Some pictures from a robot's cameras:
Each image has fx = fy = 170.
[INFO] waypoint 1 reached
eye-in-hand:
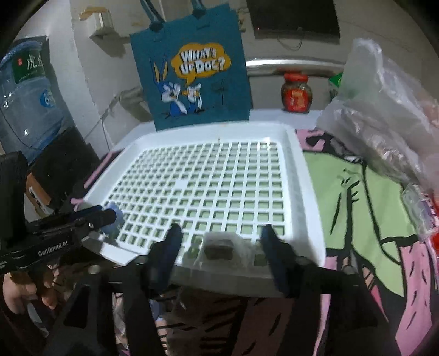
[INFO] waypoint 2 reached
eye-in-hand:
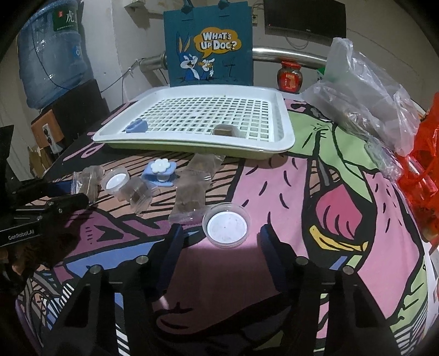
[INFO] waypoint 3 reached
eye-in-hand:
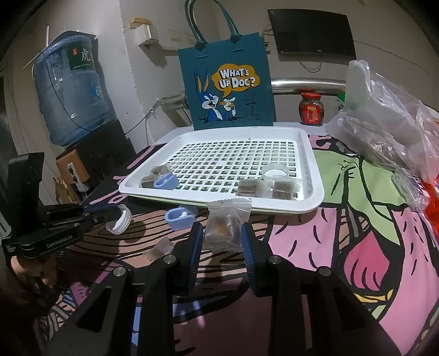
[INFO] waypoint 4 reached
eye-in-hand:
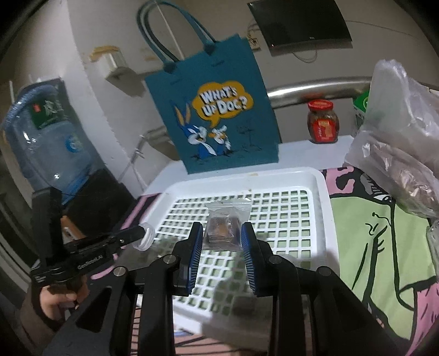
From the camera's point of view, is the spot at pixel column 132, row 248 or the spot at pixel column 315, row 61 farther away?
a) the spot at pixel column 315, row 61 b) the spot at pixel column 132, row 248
a
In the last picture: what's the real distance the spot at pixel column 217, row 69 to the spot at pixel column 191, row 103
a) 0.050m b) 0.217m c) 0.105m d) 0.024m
c
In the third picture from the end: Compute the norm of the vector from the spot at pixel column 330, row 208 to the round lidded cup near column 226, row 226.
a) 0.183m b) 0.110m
b
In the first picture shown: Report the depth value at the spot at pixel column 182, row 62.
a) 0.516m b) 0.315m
b
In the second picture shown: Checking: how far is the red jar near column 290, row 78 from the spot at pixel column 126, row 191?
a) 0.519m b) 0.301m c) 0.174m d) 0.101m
a
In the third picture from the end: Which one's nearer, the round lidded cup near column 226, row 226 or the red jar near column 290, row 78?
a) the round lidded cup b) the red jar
a
